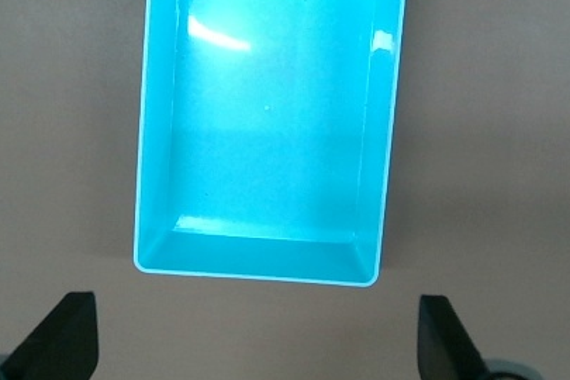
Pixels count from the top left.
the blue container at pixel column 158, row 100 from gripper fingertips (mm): 427
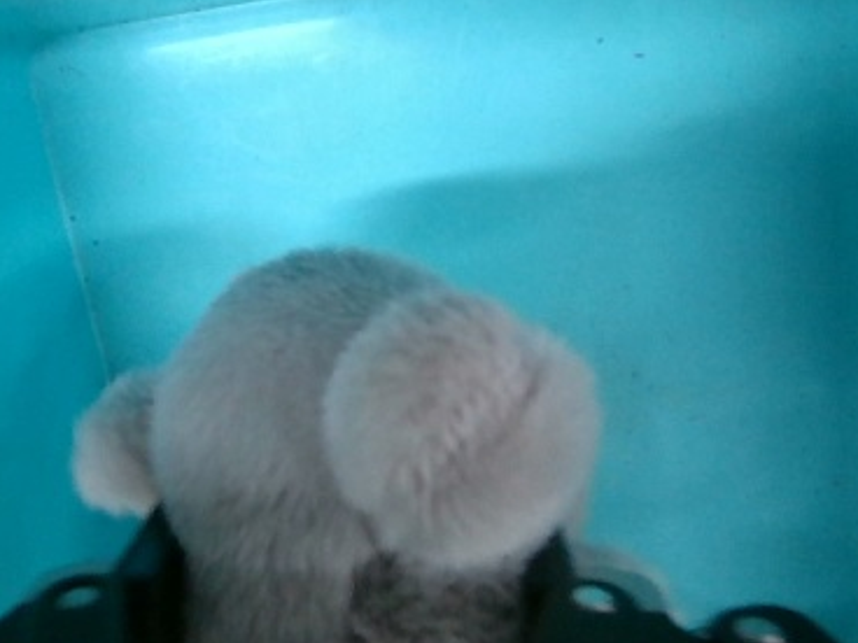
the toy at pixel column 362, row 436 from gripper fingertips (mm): 53
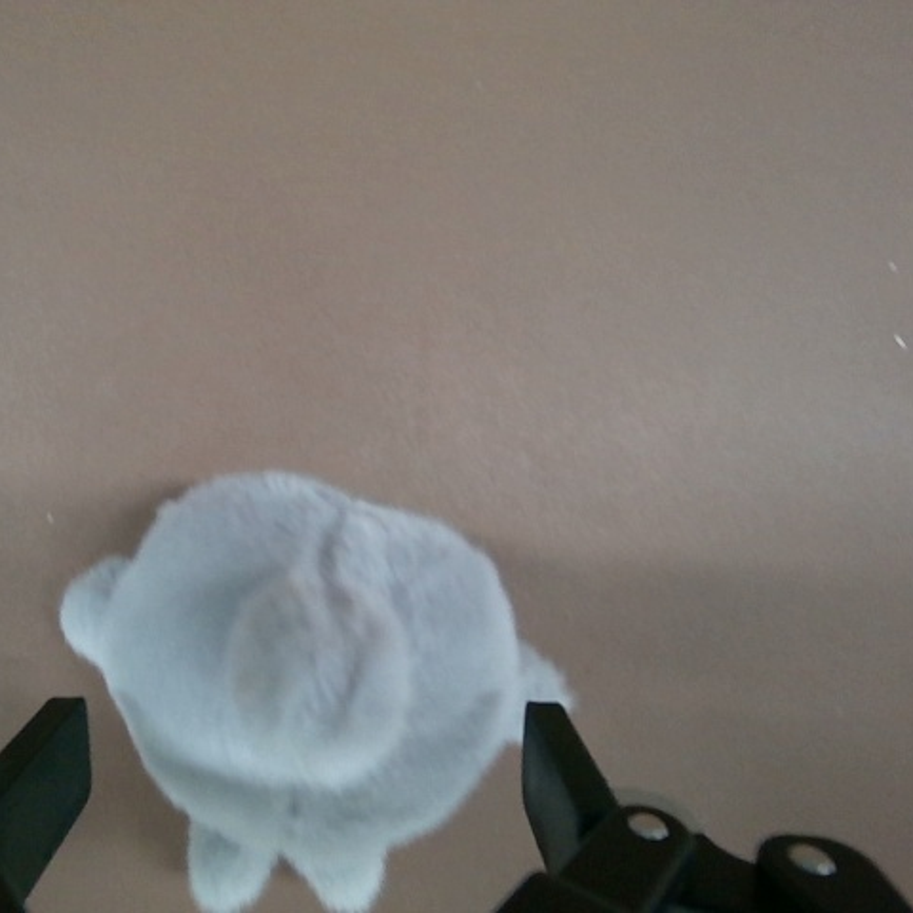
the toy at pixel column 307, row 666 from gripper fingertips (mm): 17
